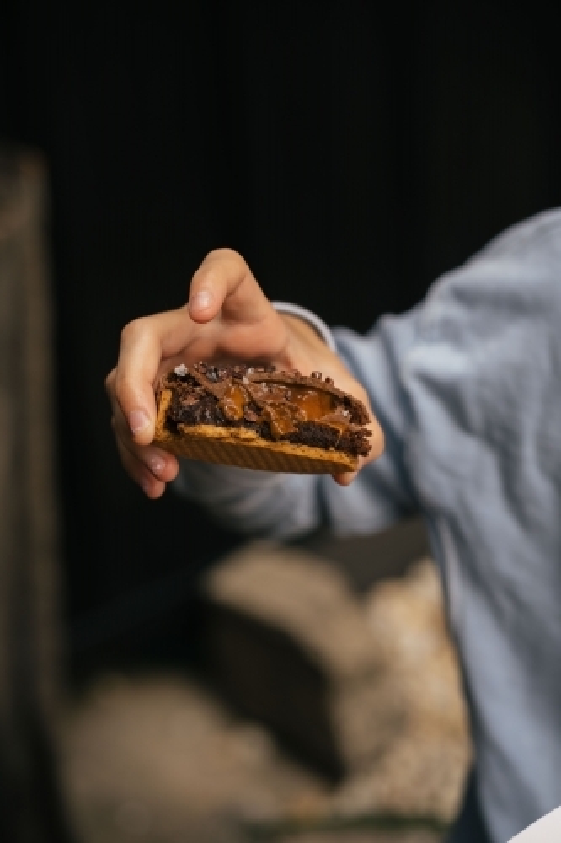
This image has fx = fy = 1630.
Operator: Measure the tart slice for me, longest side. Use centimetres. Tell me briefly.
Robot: 10.5cm, roughly.
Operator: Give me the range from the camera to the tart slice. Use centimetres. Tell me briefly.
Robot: The tart slice sits about 80.6cm away.
